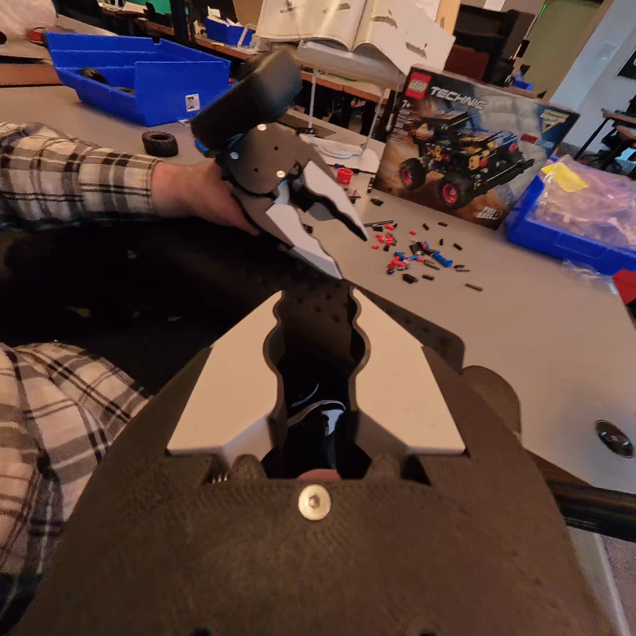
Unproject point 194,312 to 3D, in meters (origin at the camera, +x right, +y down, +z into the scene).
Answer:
(-0.143, -0.007, 0.308)

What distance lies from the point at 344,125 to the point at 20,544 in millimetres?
2615

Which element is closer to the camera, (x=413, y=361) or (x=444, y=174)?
(x=413, y=361)

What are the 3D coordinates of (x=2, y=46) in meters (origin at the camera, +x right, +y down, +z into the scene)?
(-0.755, -0.650, 0.639)

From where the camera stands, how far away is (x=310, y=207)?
30.3 cm

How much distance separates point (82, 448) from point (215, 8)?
10.139ft

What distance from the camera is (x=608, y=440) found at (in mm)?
255

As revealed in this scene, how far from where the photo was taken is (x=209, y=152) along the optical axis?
512 millimetres

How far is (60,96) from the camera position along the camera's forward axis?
0.58 m

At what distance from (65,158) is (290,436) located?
35.2cm

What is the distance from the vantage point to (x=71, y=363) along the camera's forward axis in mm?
224

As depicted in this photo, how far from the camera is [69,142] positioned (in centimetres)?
28.1

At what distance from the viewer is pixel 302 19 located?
1.602 feet

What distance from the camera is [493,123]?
16.84 inches

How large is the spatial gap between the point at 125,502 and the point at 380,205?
1.779 feet

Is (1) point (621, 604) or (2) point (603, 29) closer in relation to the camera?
(1) point (621, 604)

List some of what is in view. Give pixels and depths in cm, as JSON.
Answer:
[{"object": "black tyre", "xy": [160, 143], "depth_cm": 46.3}, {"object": "pale worktable", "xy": [516, 327], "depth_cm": 34.3}]

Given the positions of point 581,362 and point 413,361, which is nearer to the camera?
point 413,361
